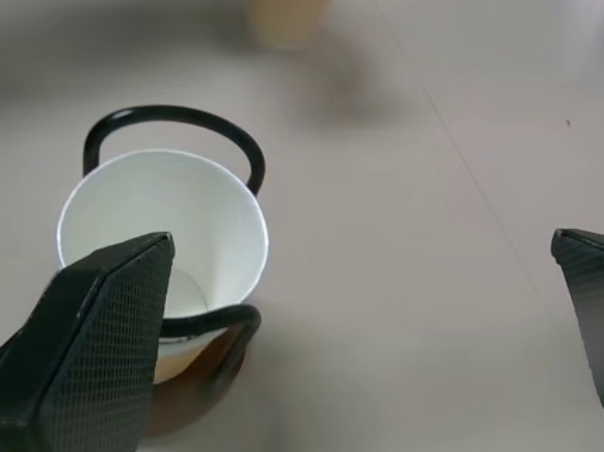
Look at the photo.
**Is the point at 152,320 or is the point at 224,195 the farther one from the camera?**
point at 224,195

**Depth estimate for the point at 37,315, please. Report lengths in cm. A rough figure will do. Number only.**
7

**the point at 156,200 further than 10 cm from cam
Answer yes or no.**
Yes.

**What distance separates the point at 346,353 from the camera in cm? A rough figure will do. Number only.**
31

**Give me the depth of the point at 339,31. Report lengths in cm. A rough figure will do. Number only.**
45

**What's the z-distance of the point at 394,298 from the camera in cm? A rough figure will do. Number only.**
34

